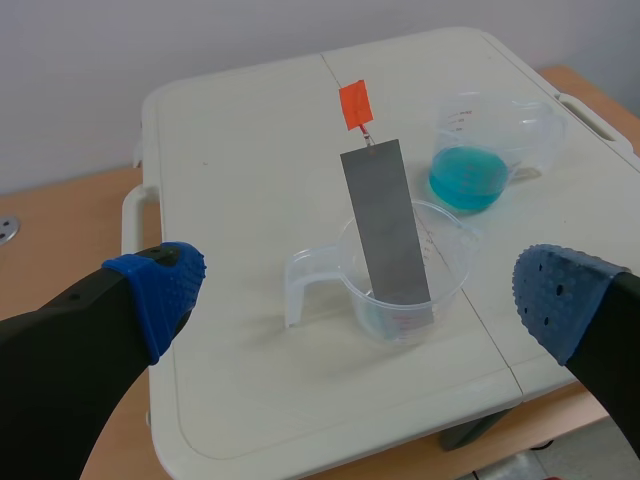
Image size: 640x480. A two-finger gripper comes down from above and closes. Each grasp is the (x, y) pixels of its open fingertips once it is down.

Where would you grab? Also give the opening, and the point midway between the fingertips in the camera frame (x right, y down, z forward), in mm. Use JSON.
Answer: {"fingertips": [[330, 133], [379, 121]], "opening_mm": 41, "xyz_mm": [26, -95, 310]}

